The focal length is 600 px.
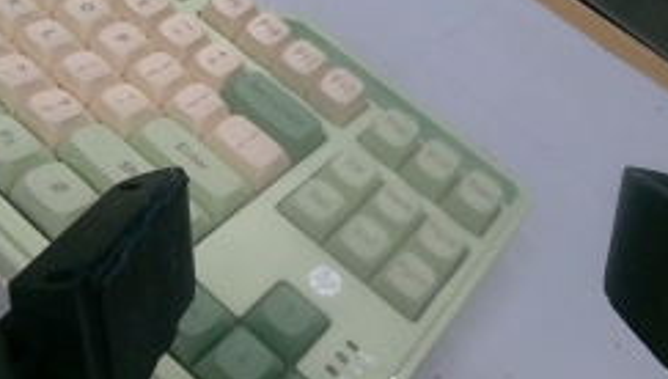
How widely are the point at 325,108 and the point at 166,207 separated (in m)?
0.142

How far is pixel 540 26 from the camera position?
0.398 meters

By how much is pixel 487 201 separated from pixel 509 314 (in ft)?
0.172

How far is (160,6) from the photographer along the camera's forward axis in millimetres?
226

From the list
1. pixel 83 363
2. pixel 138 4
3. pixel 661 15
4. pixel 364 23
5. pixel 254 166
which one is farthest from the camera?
pixel 661 15

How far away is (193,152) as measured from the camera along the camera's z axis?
0.194 m

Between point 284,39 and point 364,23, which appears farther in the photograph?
point 364,23

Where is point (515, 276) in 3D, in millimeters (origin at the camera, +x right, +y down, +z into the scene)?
(76, 36, 249)

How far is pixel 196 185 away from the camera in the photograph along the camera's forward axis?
0.186 m

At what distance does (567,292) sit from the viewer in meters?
0.253

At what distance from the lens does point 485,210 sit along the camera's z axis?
0.210 metres

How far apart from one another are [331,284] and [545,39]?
280 mm

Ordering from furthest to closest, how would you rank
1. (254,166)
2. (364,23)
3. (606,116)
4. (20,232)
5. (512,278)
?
1. (606,116)
2. (364,23)
3. (512,278)
4. (254,166)
5. (20,232)

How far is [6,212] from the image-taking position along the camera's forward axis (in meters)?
0.170

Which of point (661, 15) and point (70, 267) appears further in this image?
point (661, 15)

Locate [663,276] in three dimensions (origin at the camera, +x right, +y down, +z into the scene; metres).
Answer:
(0.048, 0.013, 0.086)

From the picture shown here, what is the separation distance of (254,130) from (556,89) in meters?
0.224

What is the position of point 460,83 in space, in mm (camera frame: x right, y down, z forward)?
(70, -58, 326)

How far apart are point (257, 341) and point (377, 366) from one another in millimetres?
37

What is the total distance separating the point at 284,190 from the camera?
7.94 inches

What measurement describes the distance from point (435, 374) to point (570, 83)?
0.764 ft

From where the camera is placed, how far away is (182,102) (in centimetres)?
20.5
